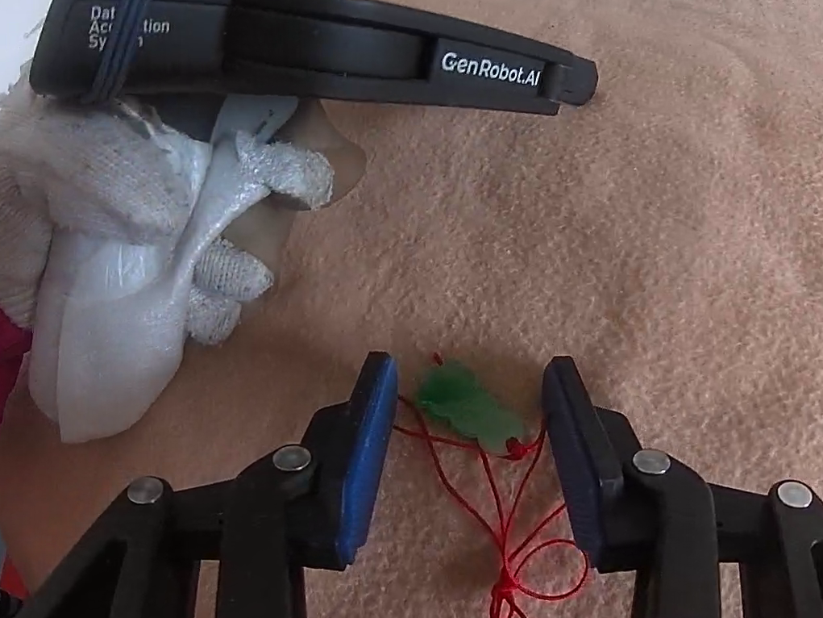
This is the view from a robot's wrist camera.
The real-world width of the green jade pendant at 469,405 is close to 15 millimeters.
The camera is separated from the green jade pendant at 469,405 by 124 millimeters.
